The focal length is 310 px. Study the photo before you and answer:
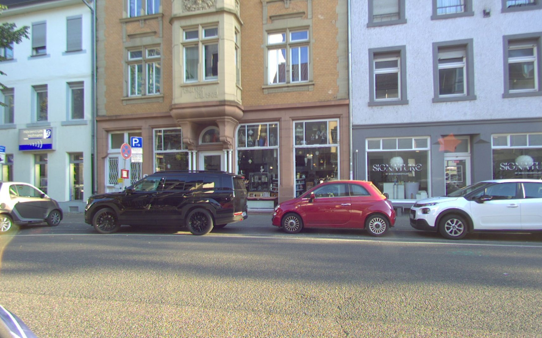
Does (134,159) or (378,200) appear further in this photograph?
(134,159)

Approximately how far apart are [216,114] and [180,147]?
5.89 metres

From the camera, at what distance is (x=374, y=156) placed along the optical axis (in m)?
17.4

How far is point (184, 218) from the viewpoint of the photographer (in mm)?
8450

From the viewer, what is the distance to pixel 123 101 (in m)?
14.8

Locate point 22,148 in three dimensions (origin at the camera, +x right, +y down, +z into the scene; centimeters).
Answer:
(-1254, -100, 1581)

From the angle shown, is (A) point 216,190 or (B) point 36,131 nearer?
(A) point 216,190

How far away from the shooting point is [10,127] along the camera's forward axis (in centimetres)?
1627

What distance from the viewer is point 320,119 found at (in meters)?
12.9

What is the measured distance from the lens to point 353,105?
41.2 feet

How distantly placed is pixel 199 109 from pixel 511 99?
11552 millimetres

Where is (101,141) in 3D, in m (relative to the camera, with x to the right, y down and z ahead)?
(-8.13, -1.26, 15.01)

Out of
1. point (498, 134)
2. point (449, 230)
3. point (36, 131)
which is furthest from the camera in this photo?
point (36, 131)

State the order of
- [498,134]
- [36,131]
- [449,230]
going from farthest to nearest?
[36,131], [498,134], [449,230]

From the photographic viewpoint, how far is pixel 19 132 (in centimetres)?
1588

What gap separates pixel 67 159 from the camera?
51.0ft

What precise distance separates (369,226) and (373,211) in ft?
1.33

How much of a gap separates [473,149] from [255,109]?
8.59 meters

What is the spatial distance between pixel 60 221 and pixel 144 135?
4.96 meters

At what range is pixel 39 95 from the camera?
16768 millimetres

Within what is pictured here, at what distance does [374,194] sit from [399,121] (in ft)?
16.3

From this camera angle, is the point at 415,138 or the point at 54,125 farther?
the point at 54,125

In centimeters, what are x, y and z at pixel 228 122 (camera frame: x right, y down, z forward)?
(-173, -185, 1279)
